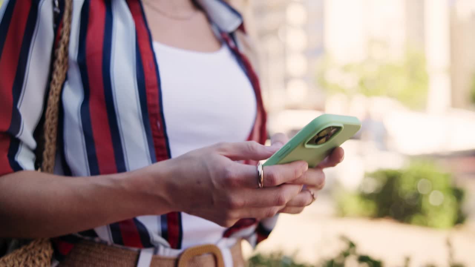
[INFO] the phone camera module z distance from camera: 73 centimeters.
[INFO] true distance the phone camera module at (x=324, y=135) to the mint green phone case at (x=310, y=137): 3 centimeters.
